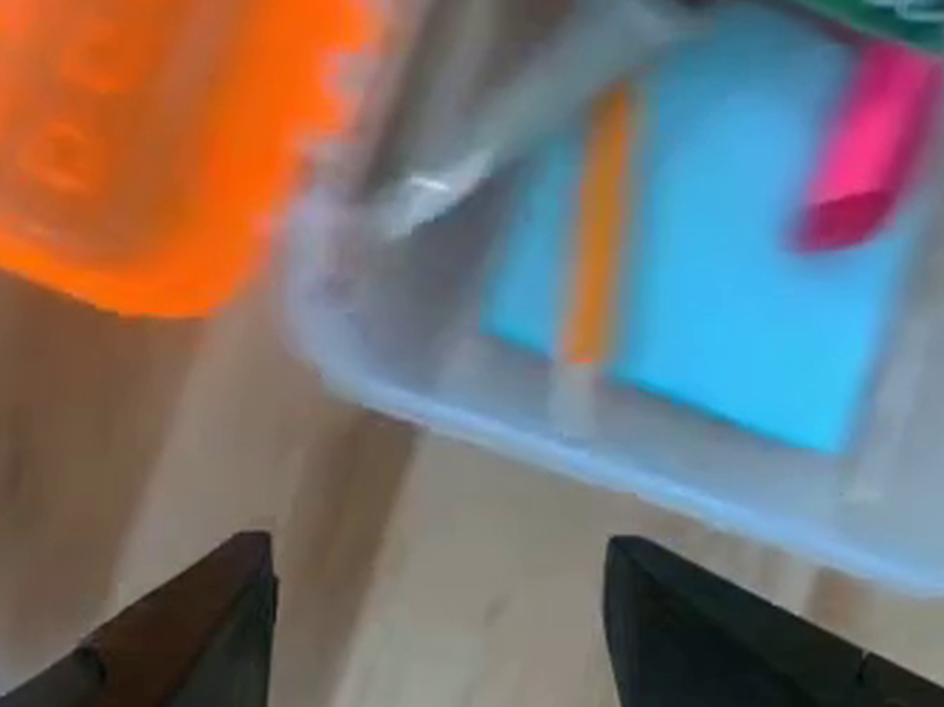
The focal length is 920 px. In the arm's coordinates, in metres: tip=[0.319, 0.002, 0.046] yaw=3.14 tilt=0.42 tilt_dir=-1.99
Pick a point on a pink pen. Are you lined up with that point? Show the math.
Pink pen: at (866, 136)
Where the gripper would land: (370, 535)
Error right in the image ≈ 0.093 m
Error up in the image ≈ 0.075 m
Image right, in the arm's axes = (cos(yaw), sin(yaw)) = (cos(3.14), sin(3.14)) = (-1.000, 0.002)
Image up, in the arm's axes = (-sin(yaw), cos(yaw)) = (-0.002, -1.000)
Move = error right × image right + error up × image up = 0.093 × (-1.000, 0.002) + 0.075 × (-0.002, -1.000) = (-0.093, -0.075) m
New position = tip + move = (0.319, 0.002) + (-0.093, -0.075) = (0.226, -0.073) m
Length of the move = √((-0.093)² + (-0.075)²) = 0.119 m
Lined up (within 0.02 m)? 0.119 ≥ 0.02, so no
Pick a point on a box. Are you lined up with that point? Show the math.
Box: at (441, 342)
Where the gripper would land: (370, 535)
Error right in the image ≈ 0.013 m
Error up in the image ≈ 0.037 m
Image right, in the arm's axes = (cos(yaw), sin(yaw)) = (cos(3.14), sin(3.14)) = (-1.000, 0.002)
Image up, in the arm's axes = (-sin(yaw), cos(yaw)) = (-0.002, -1.000)
Move = error right × image right + error up × image up = 0.013 × (-1.000, 0.002) + 0.037 × (-0.002, -1.000) = (-0.013, -0.037) m
New position = tip + move = (0.319, 0.002) + (-0.013, -0.037) = (0.306, -0.035) m
Length of the move = √((-0.013)² + (-0.037)²) = 0.039 m
Lined up (within 0.02 m)? 0.039 ≥ 0.02, so no
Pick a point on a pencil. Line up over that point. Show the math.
Pencil: at (595, 218)
Where the gripper would land: (370, 535)
Error right in the image ≈ 0.040 m
Error up in the image ≈ 0.059 m
Image right, in the arm's axes = (cos(yaw), sin(yaw)) = (cos(3.14), sin(3.14)) = (-1.000, 0.002)
Image up, in the arm's axes = (-sin(yaw), cos(yaw)) = (-0.002, -1.000)
Move = error right × image right + error up × image up = 0.040 × (-1.000, 0.002) + 0.059 × (-0.002, -1.000) = (-0.040, -0.059) m
New position = tip + move = (0.319, 0.002) + (-0.040, -0.059) = (0.279, -0.057) m
Length of the move = √((-0.040)² + (-0.059)²) = 0.071 m
Lined up to begin with (within 0.02 m)? 0.071 ≥ 0.02, so no
